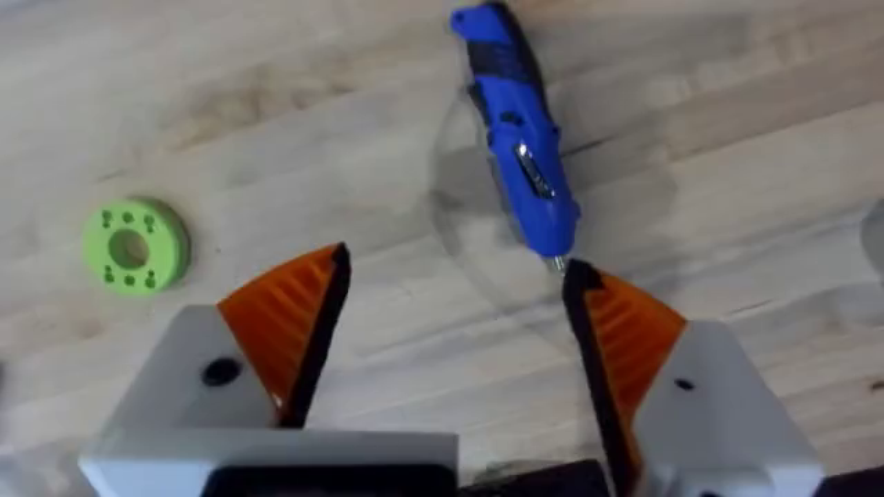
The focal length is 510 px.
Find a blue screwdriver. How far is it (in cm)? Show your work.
Position in the image: (507, 95)
Opposite edges: (489, 146), (556, 124)
Apparent size = √((556 - 489)² + (146 - 124)²) = 71 px
Real size ≈ 5.2 cm
Distance = focal length · real size / apparent size = 510 · 5.2 / 71 = 37.4 cm
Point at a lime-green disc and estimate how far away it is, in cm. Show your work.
Position in the image: (136, 246)
Opposite edges: (83, 247), (188, 247)
Apparent size = 188 - 83 = 105 px
Real size ≈ 9.1 cm
Distance = focal length · real size / apparent size = 510 · 9.1 / 105 = 44.2 cm
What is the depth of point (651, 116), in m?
0.402
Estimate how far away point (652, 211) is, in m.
0.415
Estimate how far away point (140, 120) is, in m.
0.437
